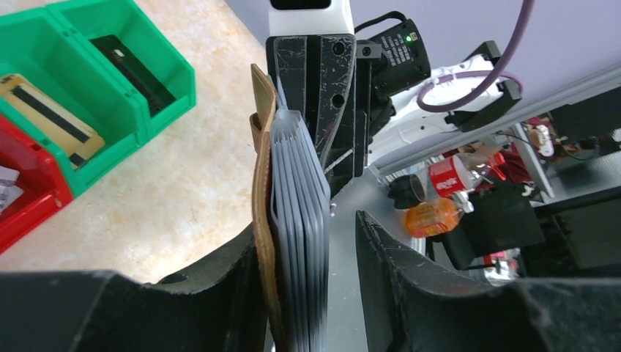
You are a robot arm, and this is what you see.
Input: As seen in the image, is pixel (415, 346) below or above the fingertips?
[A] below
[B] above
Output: A
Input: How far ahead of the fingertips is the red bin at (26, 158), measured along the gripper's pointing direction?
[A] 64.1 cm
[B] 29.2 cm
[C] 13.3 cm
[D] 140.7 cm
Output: C
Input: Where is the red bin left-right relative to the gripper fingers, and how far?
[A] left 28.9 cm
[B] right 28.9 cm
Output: A
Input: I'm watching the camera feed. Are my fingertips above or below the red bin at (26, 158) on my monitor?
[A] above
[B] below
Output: B
